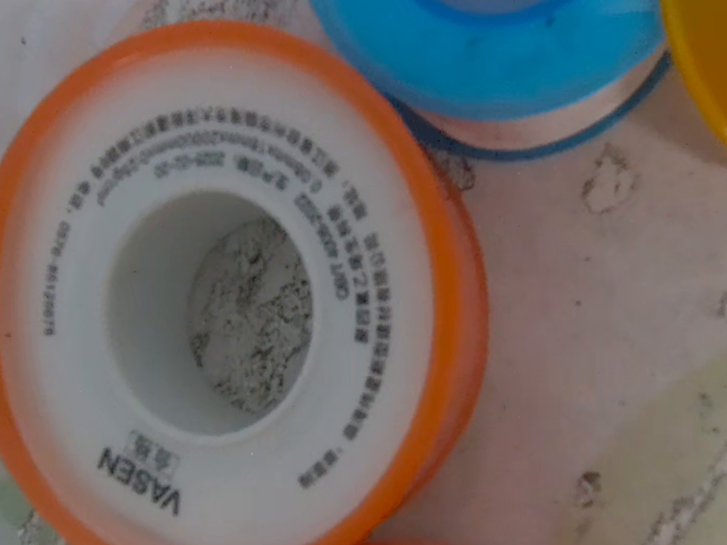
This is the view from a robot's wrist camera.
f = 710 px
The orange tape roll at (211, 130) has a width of 2.8 inches.
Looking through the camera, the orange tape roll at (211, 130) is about 3.7 inches away.
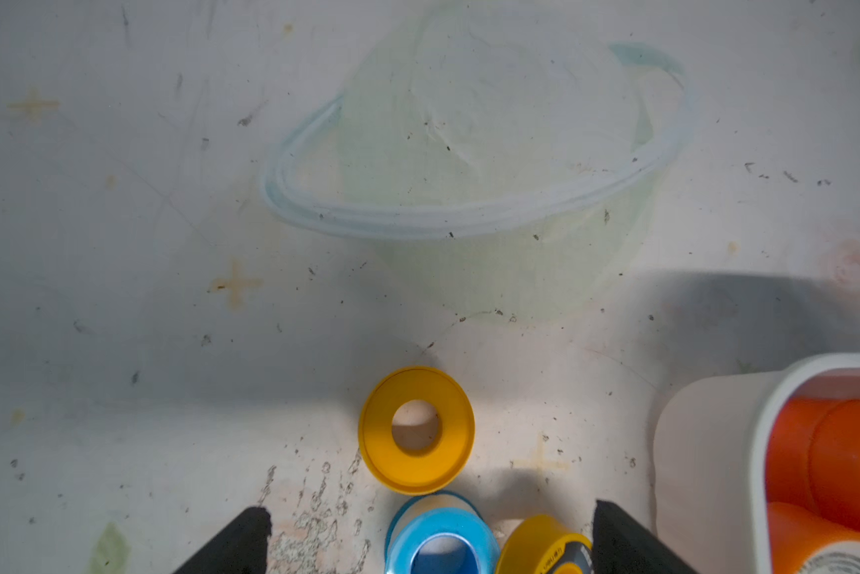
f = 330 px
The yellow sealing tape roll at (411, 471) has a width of 2.2 inches.
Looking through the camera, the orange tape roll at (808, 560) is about 5.5 inches away.
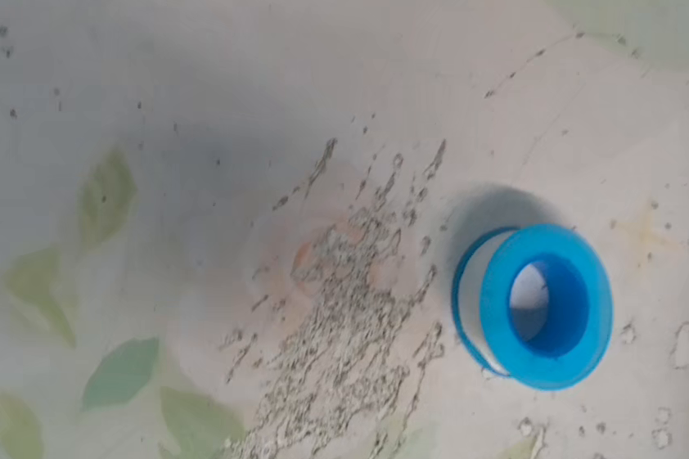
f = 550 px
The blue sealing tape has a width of 2.3 inches.
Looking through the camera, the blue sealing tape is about 7.7 inches away.
